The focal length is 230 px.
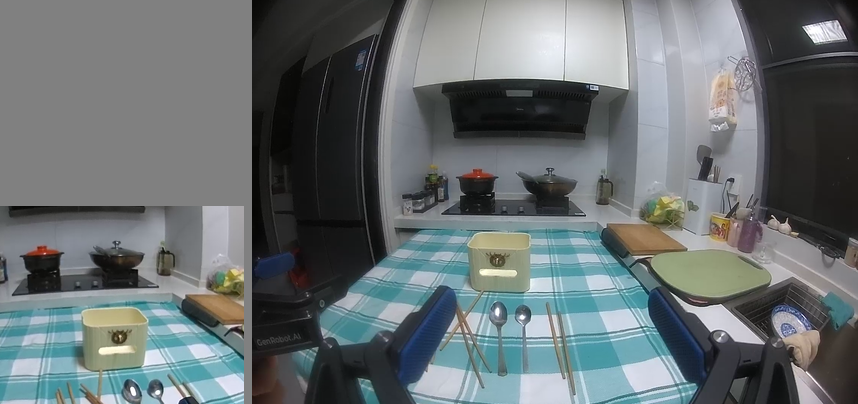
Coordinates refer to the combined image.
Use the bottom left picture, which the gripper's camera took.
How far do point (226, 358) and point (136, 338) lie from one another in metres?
0.309

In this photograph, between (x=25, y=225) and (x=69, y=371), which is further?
(x=25, y=225)

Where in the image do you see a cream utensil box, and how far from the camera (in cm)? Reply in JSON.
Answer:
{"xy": [114, 337], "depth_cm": 54.3}

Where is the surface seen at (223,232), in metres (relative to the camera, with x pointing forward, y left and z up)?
(1.200, -0.602, 0.430)

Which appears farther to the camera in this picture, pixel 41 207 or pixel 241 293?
pixel 41 207

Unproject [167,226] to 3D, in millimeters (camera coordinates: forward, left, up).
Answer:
(1574, -342, 569)

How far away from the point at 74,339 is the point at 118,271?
0.656 m

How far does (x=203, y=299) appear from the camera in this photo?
37.54 inches

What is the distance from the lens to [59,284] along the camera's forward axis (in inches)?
47.41

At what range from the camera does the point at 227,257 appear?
1.174m

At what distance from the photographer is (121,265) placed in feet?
4.068

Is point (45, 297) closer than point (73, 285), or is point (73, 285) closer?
point (45, 297)

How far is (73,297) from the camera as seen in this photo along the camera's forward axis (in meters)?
1.007

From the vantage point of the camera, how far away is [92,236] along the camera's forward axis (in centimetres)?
151.3

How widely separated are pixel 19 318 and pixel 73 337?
0.310 meters

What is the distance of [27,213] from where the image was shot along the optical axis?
134.8 cm

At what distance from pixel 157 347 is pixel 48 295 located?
1.906 feet

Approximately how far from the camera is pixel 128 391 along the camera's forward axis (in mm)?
466

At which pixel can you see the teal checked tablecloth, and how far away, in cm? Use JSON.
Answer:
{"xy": [14, 361], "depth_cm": 57.5}
